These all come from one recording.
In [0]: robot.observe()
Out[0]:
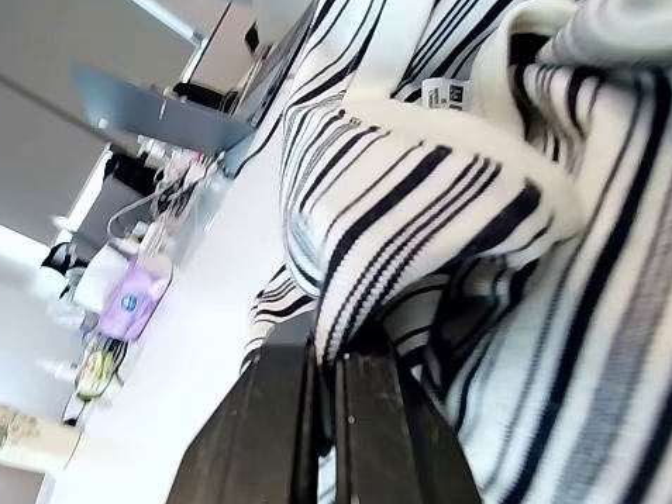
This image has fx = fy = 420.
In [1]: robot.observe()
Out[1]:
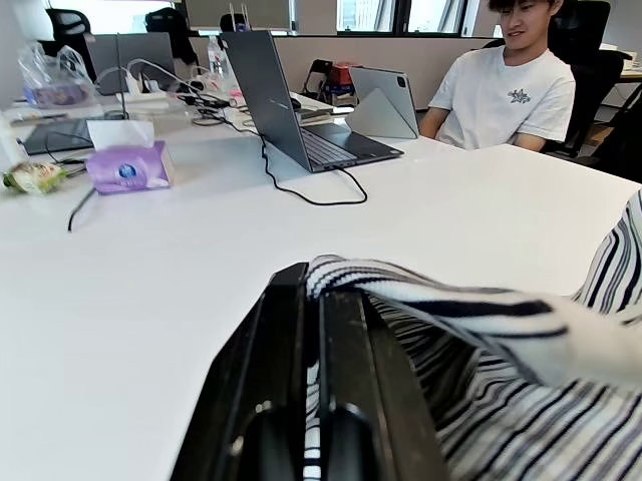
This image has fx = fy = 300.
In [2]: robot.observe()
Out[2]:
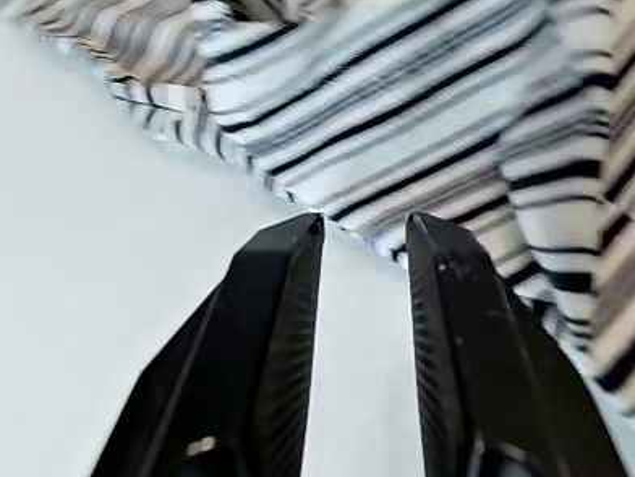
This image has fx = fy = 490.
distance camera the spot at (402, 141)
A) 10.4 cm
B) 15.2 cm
B

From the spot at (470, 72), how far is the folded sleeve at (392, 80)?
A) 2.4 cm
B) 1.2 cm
A

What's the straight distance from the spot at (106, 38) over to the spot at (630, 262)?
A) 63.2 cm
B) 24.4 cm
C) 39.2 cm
B

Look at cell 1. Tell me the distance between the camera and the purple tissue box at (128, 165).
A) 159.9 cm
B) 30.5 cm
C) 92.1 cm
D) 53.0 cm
D

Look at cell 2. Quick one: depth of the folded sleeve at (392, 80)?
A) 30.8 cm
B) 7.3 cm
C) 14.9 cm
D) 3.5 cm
C

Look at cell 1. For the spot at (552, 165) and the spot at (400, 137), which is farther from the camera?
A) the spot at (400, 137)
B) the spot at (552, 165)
A

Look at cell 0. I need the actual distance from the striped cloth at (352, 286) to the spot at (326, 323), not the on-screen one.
0.8 cm

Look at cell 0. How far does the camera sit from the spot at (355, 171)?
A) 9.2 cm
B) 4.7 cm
A

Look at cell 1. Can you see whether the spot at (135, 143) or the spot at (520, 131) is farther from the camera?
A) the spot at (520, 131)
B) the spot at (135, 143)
A

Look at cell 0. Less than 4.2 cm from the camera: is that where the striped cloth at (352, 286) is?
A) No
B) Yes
A

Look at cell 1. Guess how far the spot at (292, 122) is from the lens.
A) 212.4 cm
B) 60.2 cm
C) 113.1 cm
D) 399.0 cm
B

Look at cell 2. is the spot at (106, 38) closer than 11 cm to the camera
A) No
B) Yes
A

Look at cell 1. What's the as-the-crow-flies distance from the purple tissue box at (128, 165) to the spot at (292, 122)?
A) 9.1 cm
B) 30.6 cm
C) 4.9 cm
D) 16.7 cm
B

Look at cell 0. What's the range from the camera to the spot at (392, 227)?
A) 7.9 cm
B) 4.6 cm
A

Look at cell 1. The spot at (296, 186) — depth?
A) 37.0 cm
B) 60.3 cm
B

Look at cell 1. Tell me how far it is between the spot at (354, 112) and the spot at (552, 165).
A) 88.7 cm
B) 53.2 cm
B

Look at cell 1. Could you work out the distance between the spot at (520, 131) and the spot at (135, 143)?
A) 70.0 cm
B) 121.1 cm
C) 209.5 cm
B

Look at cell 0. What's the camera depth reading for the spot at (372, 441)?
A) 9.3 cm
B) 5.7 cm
B

